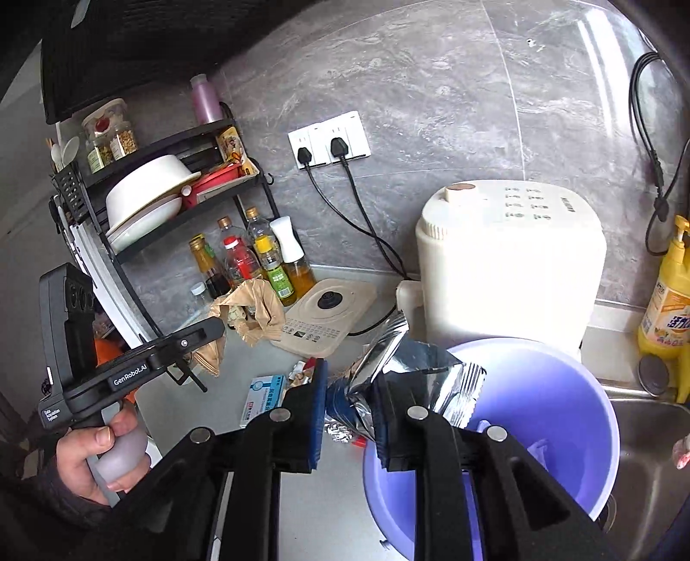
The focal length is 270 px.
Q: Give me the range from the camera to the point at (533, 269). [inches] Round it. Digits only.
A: 7
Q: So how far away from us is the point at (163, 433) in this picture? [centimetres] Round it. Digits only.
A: 39
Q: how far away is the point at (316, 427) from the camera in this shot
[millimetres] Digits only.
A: 76
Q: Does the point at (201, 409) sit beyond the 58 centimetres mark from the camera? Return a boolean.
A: False
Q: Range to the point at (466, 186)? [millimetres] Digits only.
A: 251
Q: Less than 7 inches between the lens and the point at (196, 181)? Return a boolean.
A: False
